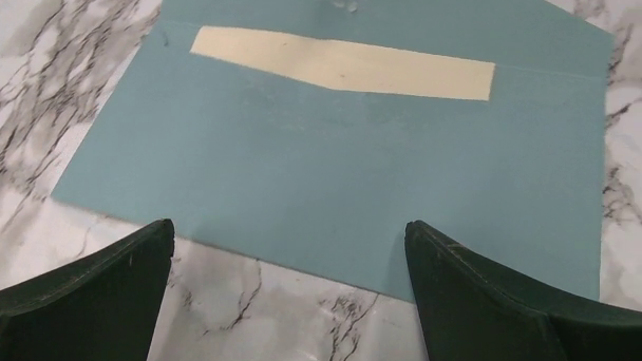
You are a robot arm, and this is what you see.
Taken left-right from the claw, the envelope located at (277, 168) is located 0.6 cm to the left.
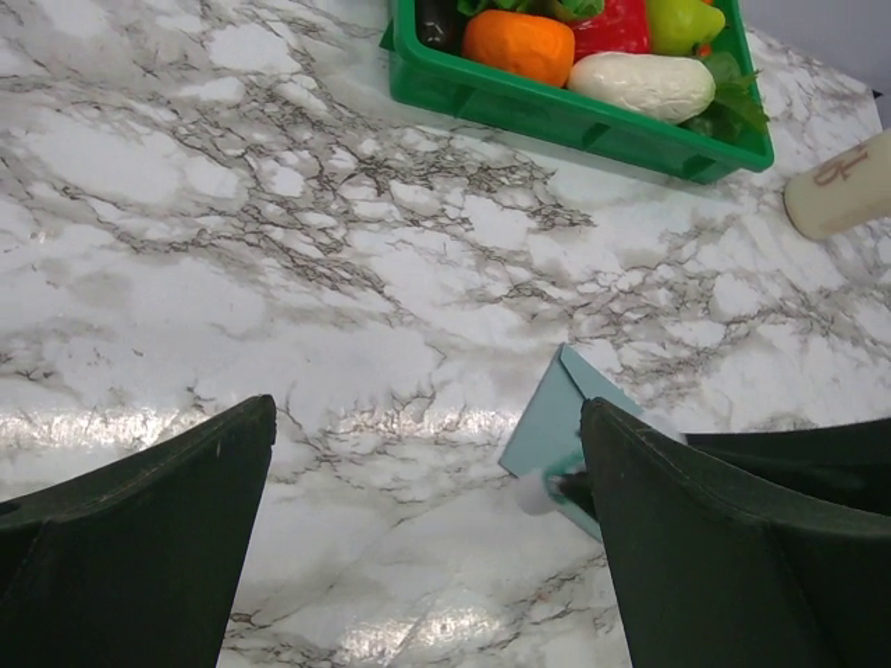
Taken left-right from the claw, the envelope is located 7.6 cm to the right.
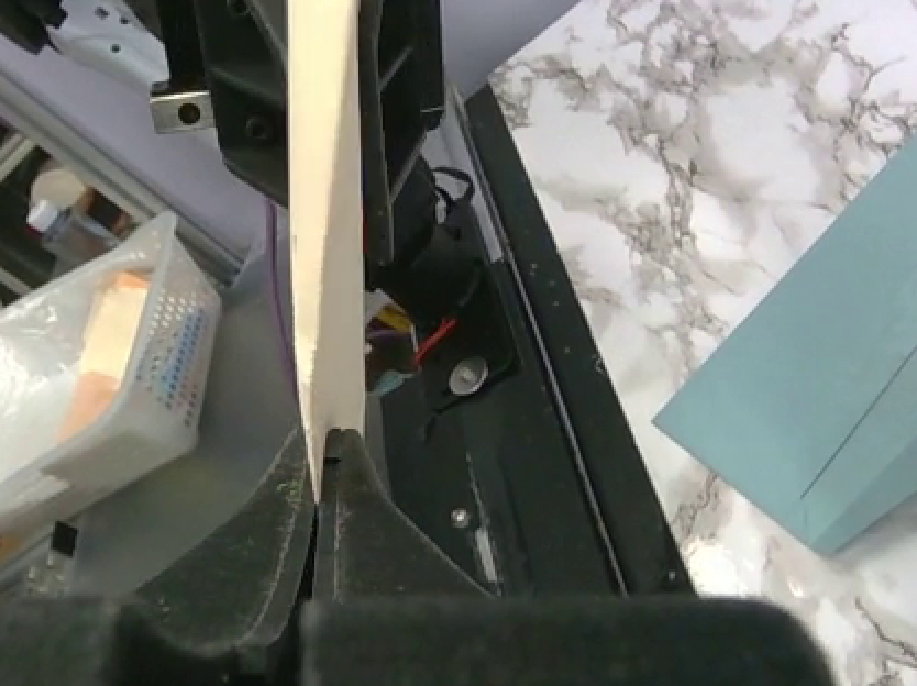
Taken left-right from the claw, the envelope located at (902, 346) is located 25.5 cm to the right.
